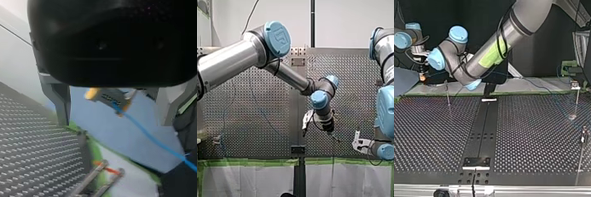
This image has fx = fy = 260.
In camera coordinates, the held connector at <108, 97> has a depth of 378 millimetres.
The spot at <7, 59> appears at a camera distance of 1105 millimetres.
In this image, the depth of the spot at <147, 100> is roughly 1299 millimetres.
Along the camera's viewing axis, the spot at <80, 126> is 830 millimetres out.
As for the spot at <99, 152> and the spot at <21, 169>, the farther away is the spot at <99, 152>.
